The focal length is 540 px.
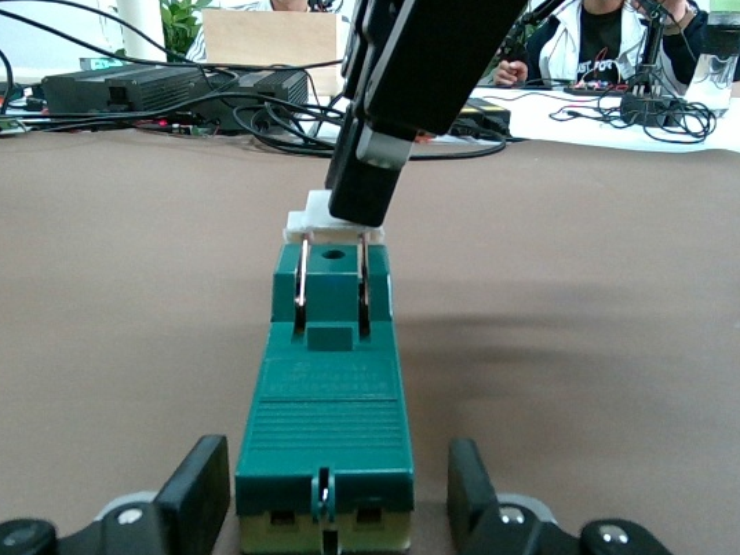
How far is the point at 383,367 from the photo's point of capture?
16.5cm

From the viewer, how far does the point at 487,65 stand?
0.549 feet

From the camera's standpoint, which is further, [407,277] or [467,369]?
[407,277]

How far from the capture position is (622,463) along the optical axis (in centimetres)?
17.0

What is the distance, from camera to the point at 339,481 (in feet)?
0.421

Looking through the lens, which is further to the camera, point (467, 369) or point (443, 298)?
point (443, 298)

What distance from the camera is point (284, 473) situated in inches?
5.08

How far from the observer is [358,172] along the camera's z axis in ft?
0.675

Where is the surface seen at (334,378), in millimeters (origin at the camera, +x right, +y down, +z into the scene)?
(-11, 30, 160)

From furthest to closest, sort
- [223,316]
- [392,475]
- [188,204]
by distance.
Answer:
[188,204]
[223,316]
[392,475]

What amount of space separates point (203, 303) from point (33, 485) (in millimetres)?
116

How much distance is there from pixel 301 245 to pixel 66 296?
0.453 ft

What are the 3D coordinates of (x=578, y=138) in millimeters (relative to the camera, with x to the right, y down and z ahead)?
(277, -185, 704)

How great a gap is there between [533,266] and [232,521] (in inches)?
8.83

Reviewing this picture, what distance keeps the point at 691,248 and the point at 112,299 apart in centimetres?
34.7

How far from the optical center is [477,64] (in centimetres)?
16.7

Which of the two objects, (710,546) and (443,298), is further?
(443,298)

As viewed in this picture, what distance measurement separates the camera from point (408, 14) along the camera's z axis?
0.523ft

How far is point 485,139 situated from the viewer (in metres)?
0.661

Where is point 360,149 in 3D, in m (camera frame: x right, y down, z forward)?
(-0.003, -0.047, 0.196)

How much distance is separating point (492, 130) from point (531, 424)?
23.07 inches

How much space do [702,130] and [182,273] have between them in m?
0.814

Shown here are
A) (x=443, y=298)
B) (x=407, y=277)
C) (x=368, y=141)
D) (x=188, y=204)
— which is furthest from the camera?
(x=188, y=204)
